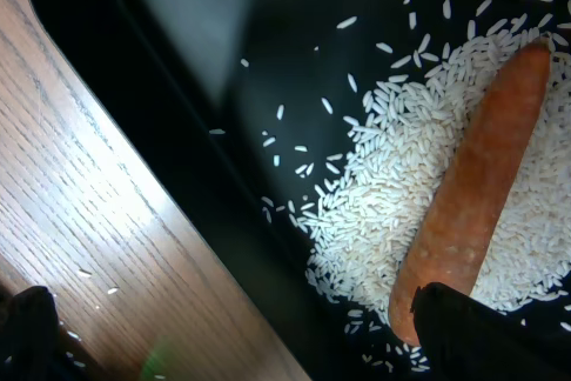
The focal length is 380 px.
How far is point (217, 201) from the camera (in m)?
0.154
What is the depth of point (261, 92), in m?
0.152
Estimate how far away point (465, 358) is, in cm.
7.3
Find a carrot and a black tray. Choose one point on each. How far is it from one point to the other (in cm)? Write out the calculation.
Carrot: pixel (452, 240), depth ≈ 14.6 cm
Black tray: pixel (126, 13), depth ≈ 14.3 cm
Difference across the image ≈ 15.2 cm
Depth difference = 14.6 - 14.3 = 0.3 cm
Total distance = sqrt(difference across the image^2 + depth difference^2) = sqrt(15.2^2 + 0.3^2) = 15.2 cm
